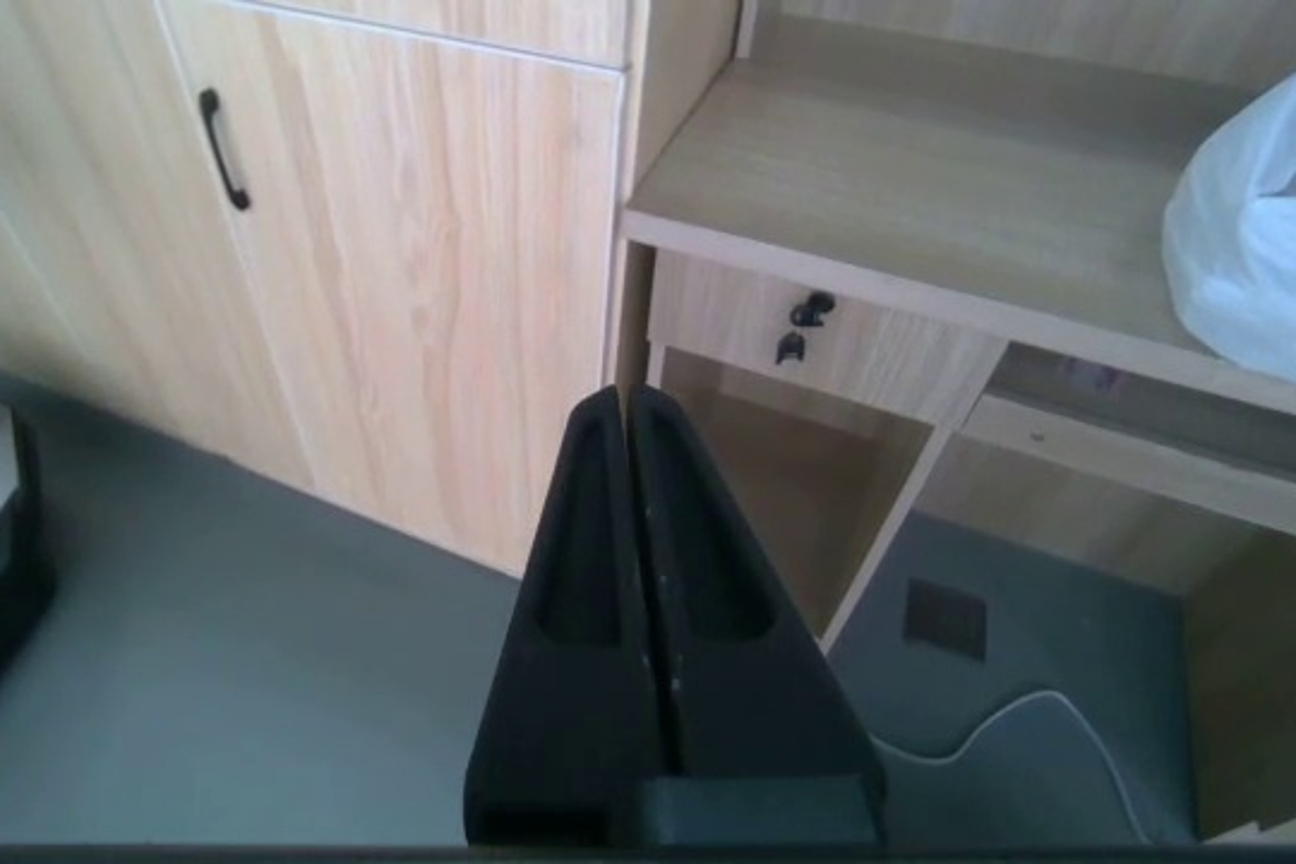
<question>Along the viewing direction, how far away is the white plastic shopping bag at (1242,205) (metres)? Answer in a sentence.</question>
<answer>Along the camera's viewing axis, the white plastic shopping bag at (1242,205) is 0.511 m out.</answer>
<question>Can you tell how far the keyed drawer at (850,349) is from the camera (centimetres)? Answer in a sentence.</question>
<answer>The camera is separated from the keyed drawer at (850,349) by 68.0 cm.</answer>
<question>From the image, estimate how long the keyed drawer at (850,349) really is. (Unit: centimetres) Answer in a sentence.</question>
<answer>The span of the keyed drawer at (850,349) along its longest direction is 27.2 cm.</answer>
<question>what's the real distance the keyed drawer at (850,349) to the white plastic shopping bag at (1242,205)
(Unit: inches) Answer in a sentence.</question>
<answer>The direct distance between the keyed drawer at (850,349) and the white plastic shopping bag at (1242,205) works out to 10.4 in.</answer>
